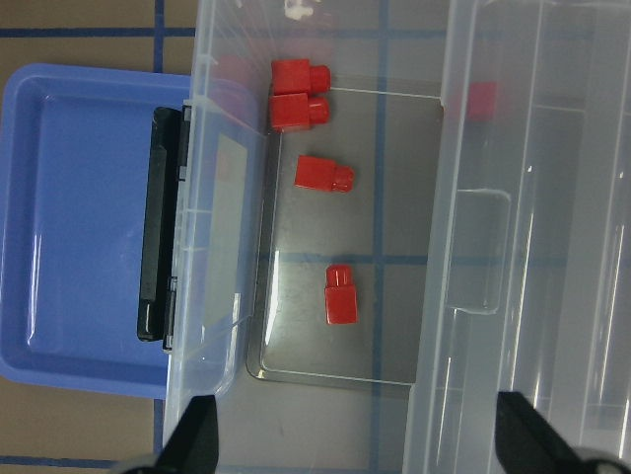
### i need the depth for the blocks at pixel (340, 292)
Answer in millimeters. Roughly is fine.
453 millimetres

### Using depth, how far is the blocks at pixel (340, 292) from point (399, 140)? Answer in millimeters. Roughly is fine.
171 millimetres

### depth from camera for point (376, 93)
Answer in millimeters. Roughly is fine.
478 millimetres

### what depth is point (130, 403) at
Answer in millimeters. Roughly is fine.
502 millimetres

### how far point (253, 187) from point (130, 403)
Answer in millimeters. Roughly is fine.
276 millimetres

### Q: distance between point (376, 93) and point (84, 397)? Answer in millimeters. Roughly is fine.
457 millimetres

